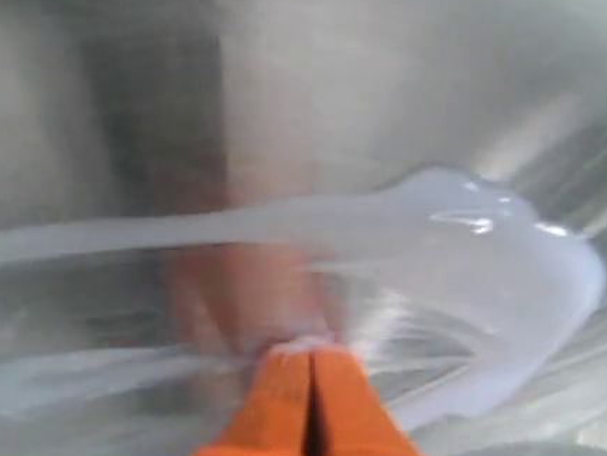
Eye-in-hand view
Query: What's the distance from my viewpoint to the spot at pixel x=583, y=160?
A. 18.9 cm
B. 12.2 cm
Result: B
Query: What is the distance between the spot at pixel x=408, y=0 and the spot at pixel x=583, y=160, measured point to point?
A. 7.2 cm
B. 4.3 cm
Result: B
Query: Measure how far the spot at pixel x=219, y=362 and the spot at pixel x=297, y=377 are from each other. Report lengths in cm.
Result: 2.5 cm
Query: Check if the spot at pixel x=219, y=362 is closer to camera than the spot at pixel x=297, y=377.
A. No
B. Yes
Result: A
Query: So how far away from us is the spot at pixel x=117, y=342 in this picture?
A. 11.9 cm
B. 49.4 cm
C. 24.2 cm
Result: A
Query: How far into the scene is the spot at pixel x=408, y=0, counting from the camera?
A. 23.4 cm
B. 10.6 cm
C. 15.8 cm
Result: B
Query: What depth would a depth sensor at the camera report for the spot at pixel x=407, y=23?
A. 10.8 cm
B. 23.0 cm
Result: A
